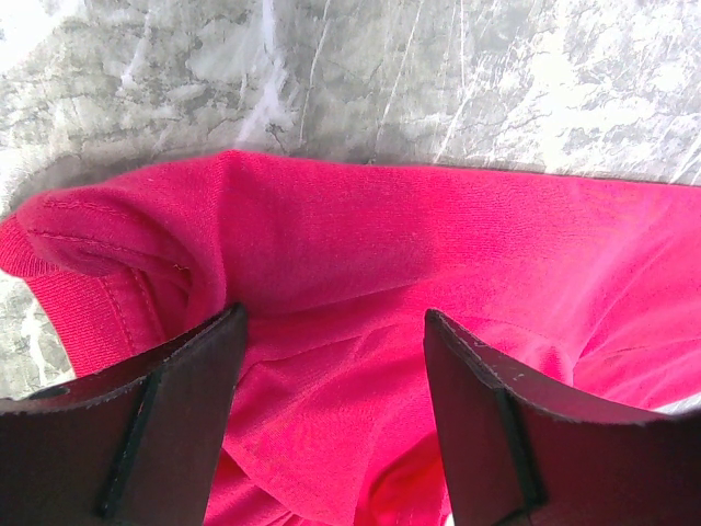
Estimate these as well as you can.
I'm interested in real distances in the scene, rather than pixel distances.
- How far from point (240, 241) is point (544, 363)?
- 0.183 m
- Give the depth of point (544, 363) relative to the camera.
- 0.231 m
- Quick one: depth of point (379, 480)?
- 0.211 m
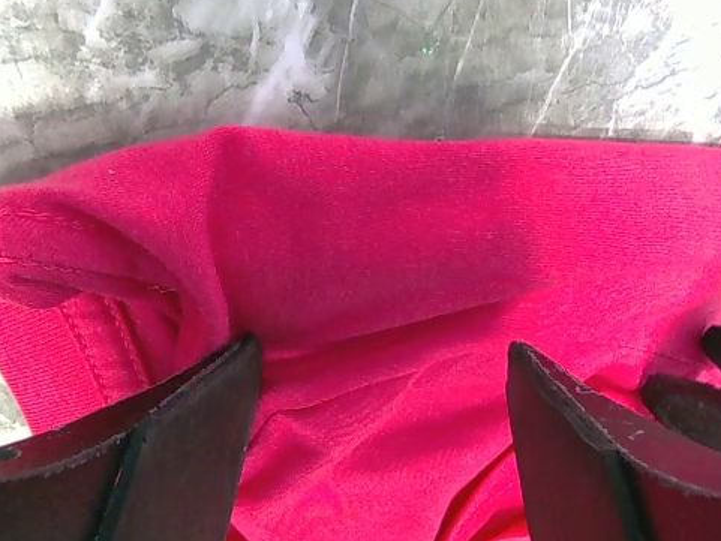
- How far from point (113, 516) is point (537, 197)?
- 0.118 m
- Give the depth of point (113, 516) relative to the camera.
- 0.080 m
- Quick one: depth of point (306, 171)?
- 0.129 m
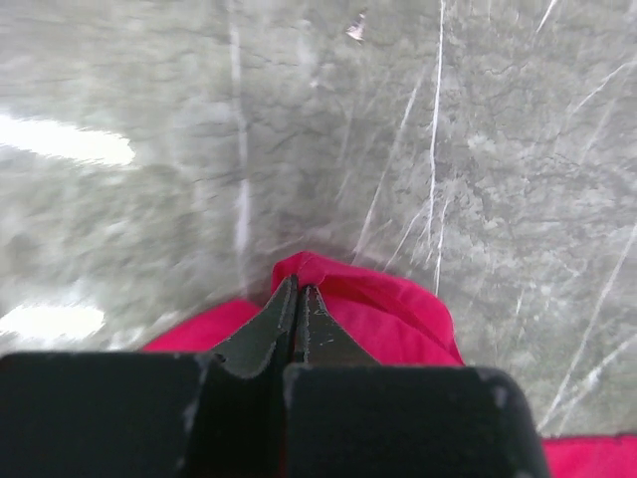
- How far from point (486, 72) is point (599, 239)?
- 0.144 m
- Give the depth of point (467, 104) relative to the camera.
- 0.200 m
- Quick one: depth of point (500, 156)?
- 0.215 m
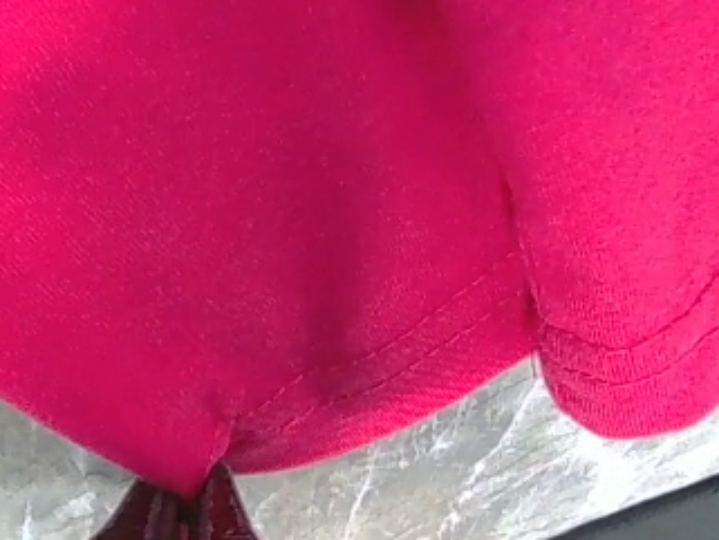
- How far from point (478, 1) is point (234, 458)?
- 0.079 m
- Give the depth of point (124, 321) relative to the camera.
- 0.115 m
- Quick one: depth of point (417, 451)?
- 0.166 m
